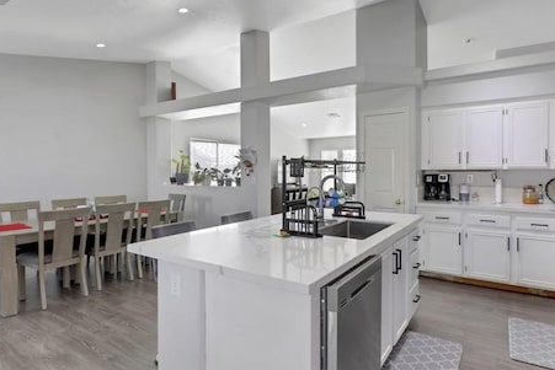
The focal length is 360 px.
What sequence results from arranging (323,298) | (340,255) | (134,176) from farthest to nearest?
(134,176), (340,255), (323,298)

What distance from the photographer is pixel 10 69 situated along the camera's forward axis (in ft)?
17.2

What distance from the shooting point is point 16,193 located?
539 centimetres

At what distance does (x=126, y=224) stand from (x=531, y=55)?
203 inches

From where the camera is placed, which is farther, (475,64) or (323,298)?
(475,64)

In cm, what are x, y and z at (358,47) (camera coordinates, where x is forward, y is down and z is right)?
(438, -174, 103)

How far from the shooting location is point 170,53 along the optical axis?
5868 millimetres

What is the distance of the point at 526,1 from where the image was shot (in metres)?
3.95

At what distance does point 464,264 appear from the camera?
3.91 metres

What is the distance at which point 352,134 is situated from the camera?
38.0 ft

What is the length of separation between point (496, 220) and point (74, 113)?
604cm

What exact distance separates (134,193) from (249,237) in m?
4.82

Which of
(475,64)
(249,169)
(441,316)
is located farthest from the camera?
(249,169)

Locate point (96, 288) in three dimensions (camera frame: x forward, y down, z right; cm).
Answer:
(421, 112, -197)

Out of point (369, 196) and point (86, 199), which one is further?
point (86, 199)

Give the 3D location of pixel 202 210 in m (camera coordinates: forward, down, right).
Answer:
(6.00, 0.40, -1.20)

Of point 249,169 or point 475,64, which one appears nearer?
point 475,64

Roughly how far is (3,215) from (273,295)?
5.37m

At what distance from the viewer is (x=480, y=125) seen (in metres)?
3.97

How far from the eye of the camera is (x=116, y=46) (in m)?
5.29

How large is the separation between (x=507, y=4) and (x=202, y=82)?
255 inches

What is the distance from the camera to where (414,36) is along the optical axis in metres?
3.98

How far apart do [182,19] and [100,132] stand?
8.68 feet
